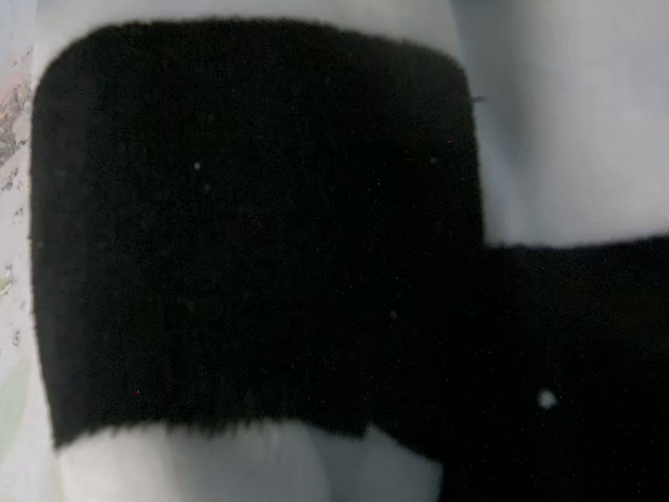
From this vantage point, how far off is point column 545, row 87? 116 millimeters.
I'd like the distance from the camera to point column 335, row 22. 95 millimeters.
Give me the range from the camera to point column 526, row 137. 115 millimeters.
Measured from the camera, is point column 609, row 228 farther than point column 123, row 95? Yep.
